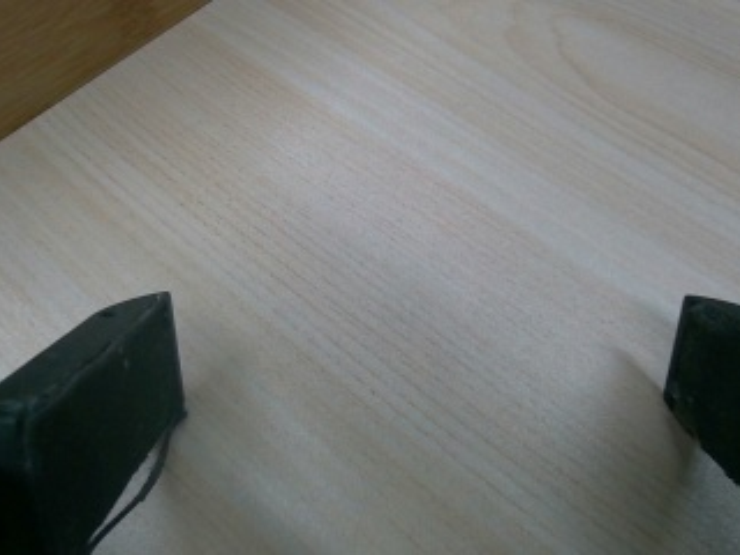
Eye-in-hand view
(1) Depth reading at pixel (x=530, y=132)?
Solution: approx. 14.6 cm
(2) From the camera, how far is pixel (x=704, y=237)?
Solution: approx. 12.8 cm
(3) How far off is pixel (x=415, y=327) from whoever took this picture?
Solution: approx. 12.0 cm
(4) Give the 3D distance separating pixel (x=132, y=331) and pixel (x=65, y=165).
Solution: approx. 9.9 cm
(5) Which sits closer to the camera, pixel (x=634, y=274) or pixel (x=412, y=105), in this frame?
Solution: pixel (x=634, y=274)
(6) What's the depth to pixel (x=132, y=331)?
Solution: approx. 7.5 cm
